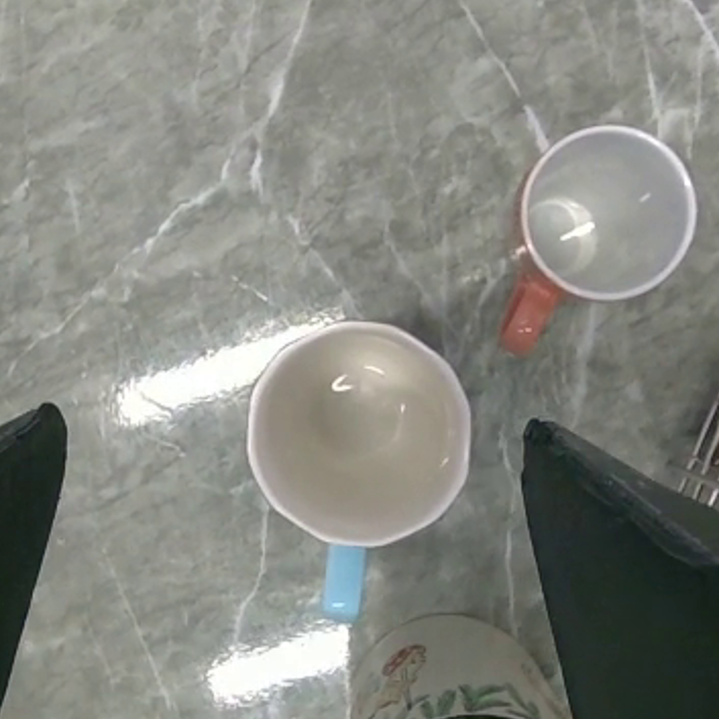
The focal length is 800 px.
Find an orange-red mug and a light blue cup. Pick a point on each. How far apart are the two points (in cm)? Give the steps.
Orange-red mug: pixel (603, 220), depth ≈ 37.6 cm
Light blue cup: pixel (359, 414), depth ≈ 30.7 cm
Offset across the image ≈ 14.6 cm
Depth offset = 37.6 − 30.7 = 6.9 cm
Total distance = √(offset across the image² + depth offset²) = √(14.6² + 6.9²) = 16.1 cm
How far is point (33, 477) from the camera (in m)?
0.133
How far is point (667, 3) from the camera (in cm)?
39.9
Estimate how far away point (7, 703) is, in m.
0.409
